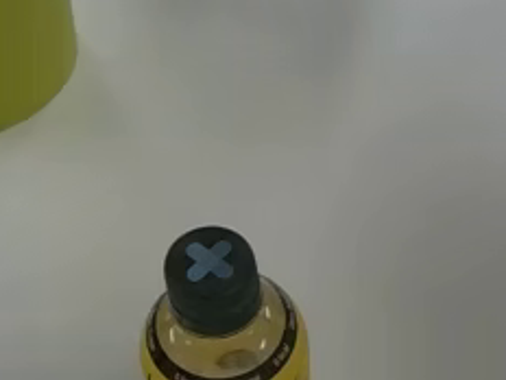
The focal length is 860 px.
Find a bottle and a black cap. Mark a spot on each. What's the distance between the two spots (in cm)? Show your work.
Bottle: at (227, 367), depth ~ 29.6 cm
Black cap: at (208, 280), depth ~ 27.2 cm
Gap across the image ~ 2.9 cm
Depth gap = 29.6 - 27.2 = 2.4 cm
Total distance = sqrt(gap across the image**2 + depth gap**2) = sqrt(2.9**2 + 2.4**2) = 3.8 cm
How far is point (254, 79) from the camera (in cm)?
60.3
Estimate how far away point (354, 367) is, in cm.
49.0
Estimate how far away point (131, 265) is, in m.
0.519
